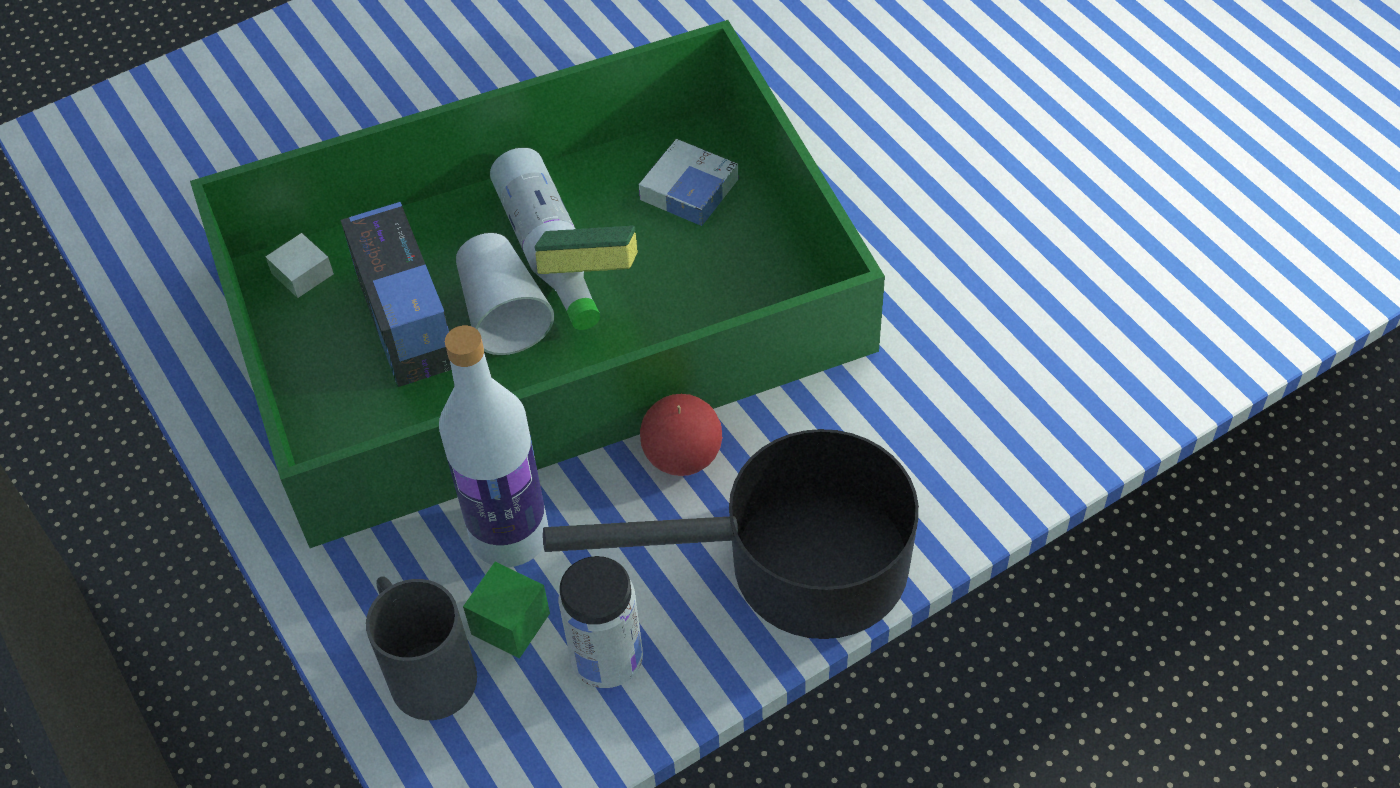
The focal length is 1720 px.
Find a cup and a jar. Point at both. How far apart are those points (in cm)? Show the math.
Cup: at (497, 285), depth ≈ 171.8 cm
Jar: at (600, 621), depth ≈ 144.5 cm
Difference in the image plane ≈ 32.3 cm
Depth difference = 171.8 - 144.5 = 27.3 cm
Distance = √(difference in the image plane² + depth difference²) = √(32.3² + 27.3²) = 42.3 cm
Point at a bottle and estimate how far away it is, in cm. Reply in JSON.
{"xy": [537, 216], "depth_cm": 180.1}
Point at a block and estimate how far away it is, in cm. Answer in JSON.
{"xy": [299, 265], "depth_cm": 181.4}
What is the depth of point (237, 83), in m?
2.03
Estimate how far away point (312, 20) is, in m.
2.09
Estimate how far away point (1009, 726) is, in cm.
242.4
